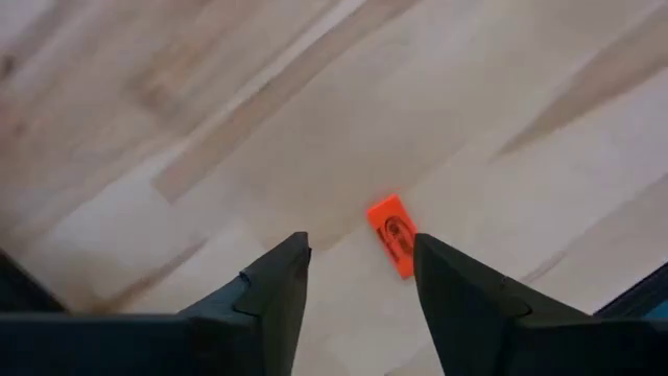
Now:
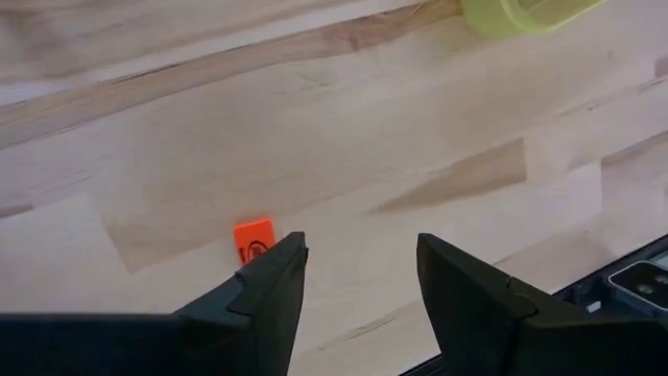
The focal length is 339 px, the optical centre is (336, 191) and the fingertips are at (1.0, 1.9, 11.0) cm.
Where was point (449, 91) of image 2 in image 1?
out of view
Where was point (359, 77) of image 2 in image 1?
[435, 21]
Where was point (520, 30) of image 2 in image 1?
out of view
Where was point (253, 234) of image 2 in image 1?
[385, 213]
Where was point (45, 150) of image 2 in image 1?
[199, 194]
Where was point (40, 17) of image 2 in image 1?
[162, 90]
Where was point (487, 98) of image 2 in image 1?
out of view
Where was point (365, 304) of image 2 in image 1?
[523, 252]
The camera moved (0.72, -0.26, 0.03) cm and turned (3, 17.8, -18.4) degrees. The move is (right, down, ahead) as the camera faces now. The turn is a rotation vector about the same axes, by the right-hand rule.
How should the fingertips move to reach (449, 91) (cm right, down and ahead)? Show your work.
In image 1: out of view, so can't triangulate
Estimated depth: about 18.8 cm
Right of the camera = (x - centre x) * depth / focal length = (449 - 336) * 18.8 / 339 = 6.3 cm
Down from the camera = (y - centre y) * depth / focal length = (91 - 191) * 18.8 / 339 = -5.5 cm
From the fingertips = (right, down, depth) - fingertips = (6.3, -5.5, 18.8) - (1.0, 1.9, 11.0) = (5.3, -7.4, 7.8) cm
Between the fingers? no
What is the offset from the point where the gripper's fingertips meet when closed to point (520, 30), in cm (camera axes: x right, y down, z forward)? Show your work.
In image 1: out of view, so can't triangulate
Estimated depth: about 17.0 cm
Right of the camera = (x - centre x) * depth / focal length = (520 - 336) * 17.0 / 339 = 9.2 cm
Down from the camera = (y - centre y) * depth / focal length = (30 - 191) * 17.0 / 339 = -8.1 cm
From the fingertips = (right, down, depth) - fingertips = (9.2, -8.1, 17.0) - (1.0, 1.9, 11.0) = (8.2, -10.0, 6.0) cm
Between the fingers? no
